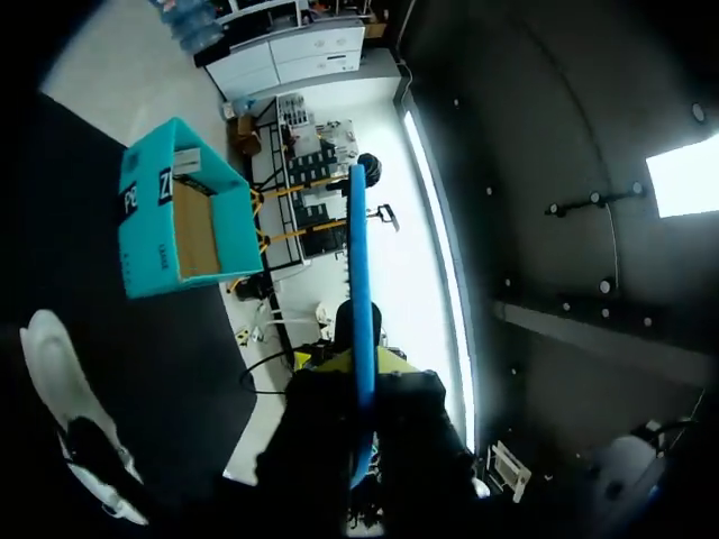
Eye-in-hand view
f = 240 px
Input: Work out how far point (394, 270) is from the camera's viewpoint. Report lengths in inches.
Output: 124.8 in
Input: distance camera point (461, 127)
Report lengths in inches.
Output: 119.5 in
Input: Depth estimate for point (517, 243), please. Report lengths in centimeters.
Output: 269.7 cm
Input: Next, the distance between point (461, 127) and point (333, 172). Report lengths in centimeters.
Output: 215.9 cm
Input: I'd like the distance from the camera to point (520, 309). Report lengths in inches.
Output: 95.0 in
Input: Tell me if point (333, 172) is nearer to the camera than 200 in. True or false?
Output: True
